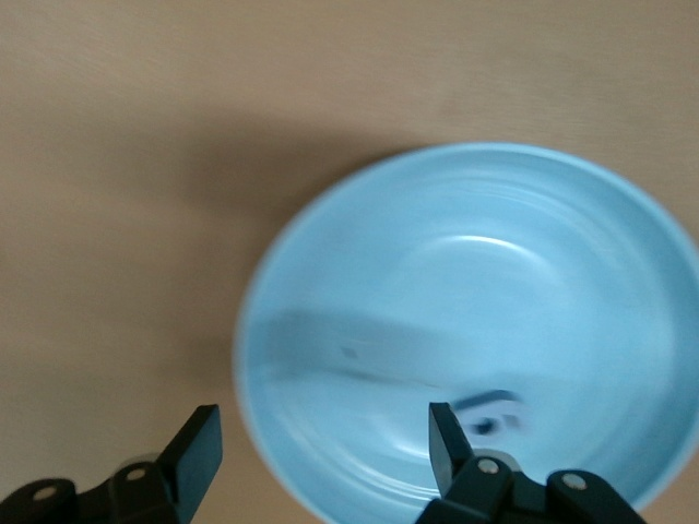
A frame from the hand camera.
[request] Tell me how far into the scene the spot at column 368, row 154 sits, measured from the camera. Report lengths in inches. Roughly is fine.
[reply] 7 in
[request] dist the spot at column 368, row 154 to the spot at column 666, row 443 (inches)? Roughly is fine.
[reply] 7 in
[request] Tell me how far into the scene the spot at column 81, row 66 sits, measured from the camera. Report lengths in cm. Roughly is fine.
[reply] 18 cm
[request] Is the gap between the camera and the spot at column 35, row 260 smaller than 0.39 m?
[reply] yes
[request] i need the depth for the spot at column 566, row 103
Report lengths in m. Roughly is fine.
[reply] 0.17 m
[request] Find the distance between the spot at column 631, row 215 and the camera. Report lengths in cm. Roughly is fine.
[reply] 16 cm
